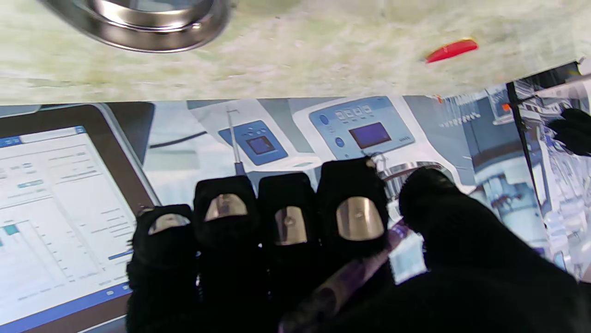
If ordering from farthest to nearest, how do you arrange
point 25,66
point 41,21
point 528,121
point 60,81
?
1. point 528,121
2. point 60,81
3. point 25,66
4. point 41,21

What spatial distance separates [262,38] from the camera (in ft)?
0.954

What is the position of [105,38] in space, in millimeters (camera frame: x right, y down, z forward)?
(-155, -106, 205)

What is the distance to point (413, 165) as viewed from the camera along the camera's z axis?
0.772 meters

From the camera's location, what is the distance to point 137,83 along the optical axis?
0.340 metres

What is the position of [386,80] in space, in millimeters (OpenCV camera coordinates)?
(205, -192, 558)

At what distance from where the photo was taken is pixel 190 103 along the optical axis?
1.665ft

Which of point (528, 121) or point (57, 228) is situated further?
point (528, 121)

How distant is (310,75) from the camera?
1.433ft

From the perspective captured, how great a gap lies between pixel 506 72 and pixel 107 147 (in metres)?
0.996

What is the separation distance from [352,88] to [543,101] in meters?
1.838

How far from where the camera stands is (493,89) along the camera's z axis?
107.3 cm

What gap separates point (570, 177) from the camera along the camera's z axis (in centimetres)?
167.3

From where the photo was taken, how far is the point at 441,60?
0.448 meters

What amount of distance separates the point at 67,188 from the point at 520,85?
1.863 meters

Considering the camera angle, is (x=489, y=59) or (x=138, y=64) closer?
(x=138, y=64)

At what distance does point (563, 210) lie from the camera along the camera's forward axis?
1.496 meters

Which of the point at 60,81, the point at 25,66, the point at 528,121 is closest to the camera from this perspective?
the point at 25,66

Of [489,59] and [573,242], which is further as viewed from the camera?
[573,242]

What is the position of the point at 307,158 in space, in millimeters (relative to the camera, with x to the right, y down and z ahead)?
(33, -21, 599)

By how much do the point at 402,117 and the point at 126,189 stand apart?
75.4 centimetres

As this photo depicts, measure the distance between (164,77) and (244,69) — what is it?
11.0 cm

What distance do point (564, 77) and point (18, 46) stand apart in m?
2.452
